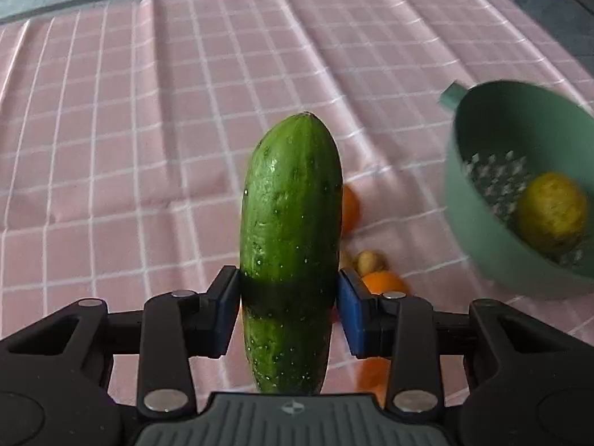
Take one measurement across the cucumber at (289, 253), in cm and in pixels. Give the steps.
True size: about 3.1 cm
Endpoints: (239, 250), (338, 256)
Size in pixels = sqrt((338 - 239)^2 + (256 - 250)^2) = 99 px
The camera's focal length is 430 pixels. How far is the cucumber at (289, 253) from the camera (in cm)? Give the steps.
Distance from the camera = focal length * true size / size in pixels = 430 * 3.1 / 99 = 13.5 cm
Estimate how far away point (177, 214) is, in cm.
31.2
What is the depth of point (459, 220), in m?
0.279
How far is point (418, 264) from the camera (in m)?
0.303
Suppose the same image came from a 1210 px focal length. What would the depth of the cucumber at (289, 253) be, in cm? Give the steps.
Distance from the camera = focal length * true size / size in pixels = 1210 * 3.1 / 99 = 37.9 cm
